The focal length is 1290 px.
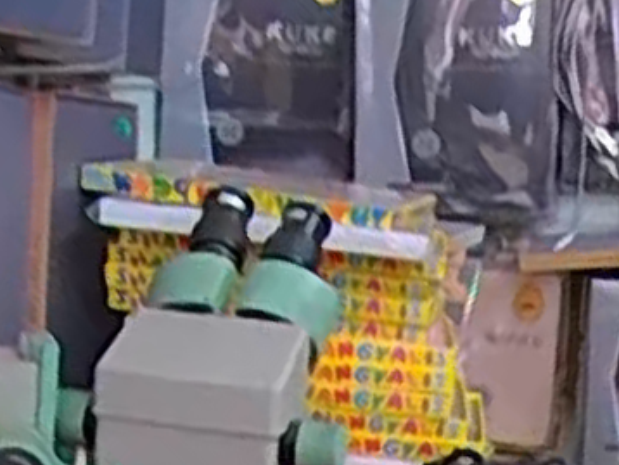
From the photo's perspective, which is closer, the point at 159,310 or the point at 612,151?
the point at 159,310

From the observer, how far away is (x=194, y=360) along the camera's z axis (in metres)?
0.76

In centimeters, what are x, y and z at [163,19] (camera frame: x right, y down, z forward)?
(-14.0, -20.5, 126.9)

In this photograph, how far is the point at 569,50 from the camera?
137.6cm

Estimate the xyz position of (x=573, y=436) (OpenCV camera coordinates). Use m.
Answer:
(0.288, 0.223, 1.388)

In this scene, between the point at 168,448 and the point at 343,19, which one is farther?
the point at 343,19

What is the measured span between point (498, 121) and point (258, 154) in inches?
11.14

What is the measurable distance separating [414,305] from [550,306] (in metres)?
0.43

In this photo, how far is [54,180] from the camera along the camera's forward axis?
1013 millimetres

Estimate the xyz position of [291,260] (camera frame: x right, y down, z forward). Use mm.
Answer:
(-11, 18, 825)

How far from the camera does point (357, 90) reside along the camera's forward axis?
1.40 metres

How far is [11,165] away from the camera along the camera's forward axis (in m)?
0.93

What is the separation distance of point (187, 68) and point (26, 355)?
2.222ft

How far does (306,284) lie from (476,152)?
751 mm

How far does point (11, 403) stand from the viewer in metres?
0.75

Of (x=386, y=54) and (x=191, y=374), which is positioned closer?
(x=191, y=374)

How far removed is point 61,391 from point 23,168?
0.25 m

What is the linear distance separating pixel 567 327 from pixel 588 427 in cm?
11.0

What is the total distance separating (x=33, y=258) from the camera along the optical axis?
98.2cm

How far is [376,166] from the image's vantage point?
138.1 centimetres

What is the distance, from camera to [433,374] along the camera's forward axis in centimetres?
101.9
